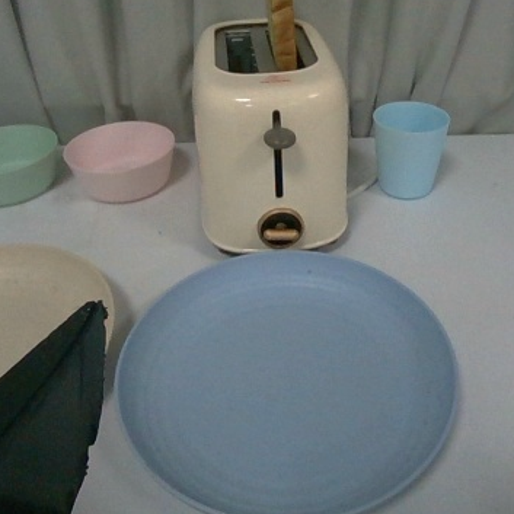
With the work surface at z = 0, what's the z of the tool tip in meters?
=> 0.265 m.
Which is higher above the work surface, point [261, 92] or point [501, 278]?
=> Point [261, 92].
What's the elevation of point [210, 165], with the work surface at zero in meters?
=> 0.094 m.
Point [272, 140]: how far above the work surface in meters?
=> 0.131 m.
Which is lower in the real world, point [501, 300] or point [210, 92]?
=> Point [501, 300].
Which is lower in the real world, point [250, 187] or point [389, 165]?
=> Point [389, 165].
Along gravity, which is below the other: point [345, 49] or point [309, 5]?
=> Point [345, 49].
